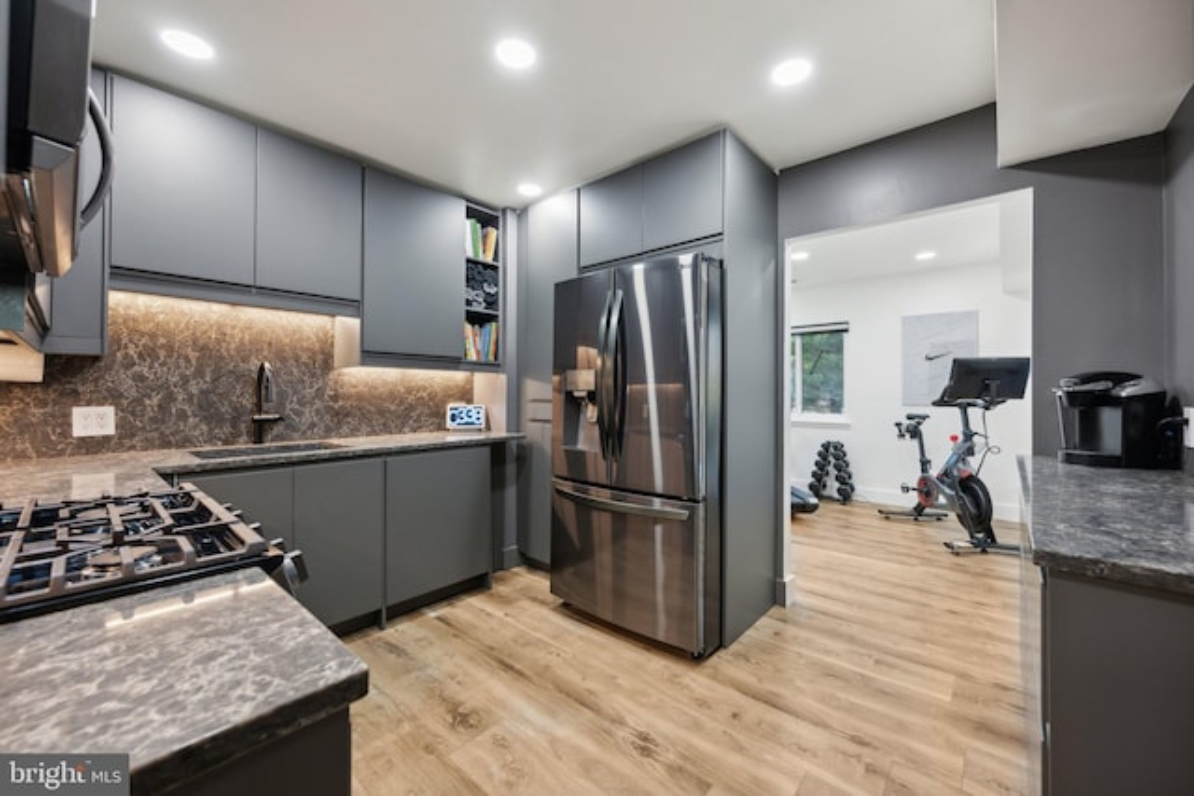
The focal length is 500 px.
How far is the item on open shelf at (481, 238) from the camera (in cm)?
328.8
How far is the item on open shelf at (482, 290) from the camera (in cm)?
328.3
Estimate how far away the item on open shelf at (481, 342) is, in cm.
323.8
